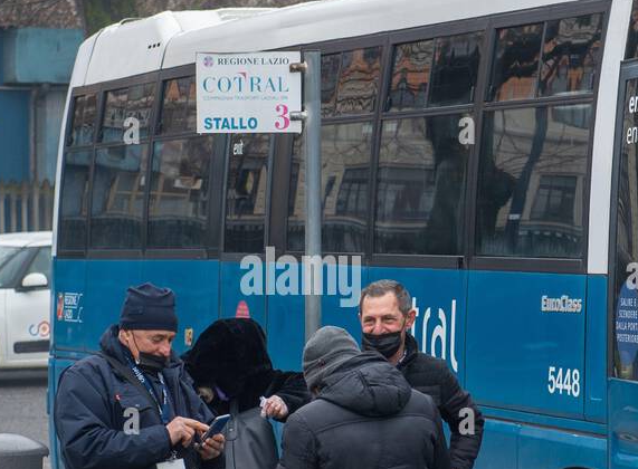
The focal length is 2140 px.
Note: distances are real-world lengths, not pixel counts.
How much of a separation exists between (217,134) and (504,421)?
12.5 ft

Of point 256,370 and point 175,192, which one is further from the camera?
point 175,192

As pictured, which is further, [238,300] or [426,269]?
[238,300]

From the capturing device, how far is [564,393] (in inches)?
339

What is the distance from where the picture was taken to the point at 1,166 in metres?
34.5

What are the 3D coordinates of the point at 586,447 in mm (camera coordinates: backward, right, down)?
(-8426, 1052, 838)

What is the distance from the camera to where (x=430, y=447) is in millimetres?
6886

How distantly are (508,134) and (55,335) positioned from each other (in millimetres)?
6035

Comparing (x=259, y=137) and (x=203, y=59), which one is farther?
(x=259, y=137)

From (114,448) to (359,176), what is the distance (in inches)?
146

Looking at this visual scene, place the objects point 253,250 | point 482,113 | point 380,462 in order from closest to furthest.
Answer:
point 380,462 < point 482,113 < point 253,250

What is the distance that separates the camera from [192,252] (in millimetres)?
12447

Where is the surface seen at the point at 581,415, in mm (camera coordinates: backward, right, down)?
(-8470, 1039, 718)

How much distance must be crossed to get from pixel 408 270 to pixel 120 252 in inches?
160

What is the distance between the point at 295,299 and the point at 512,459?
239cm

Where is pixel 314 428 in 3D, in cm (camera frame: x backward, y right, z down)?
(-678, -1, 61)

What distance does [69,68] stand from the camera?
3449 cm

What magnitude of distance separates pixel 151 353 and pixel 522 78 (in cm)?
259

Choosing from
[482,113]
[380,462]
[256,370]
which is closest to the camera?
[380,462]

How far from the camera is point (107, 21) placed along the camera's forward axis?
90.2 ft

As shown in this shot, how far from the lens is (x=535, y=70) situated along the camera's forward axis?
9.15 m

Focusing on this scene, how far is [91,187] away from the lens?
1455 cm

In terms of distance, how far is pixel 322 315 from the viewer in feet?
35.4
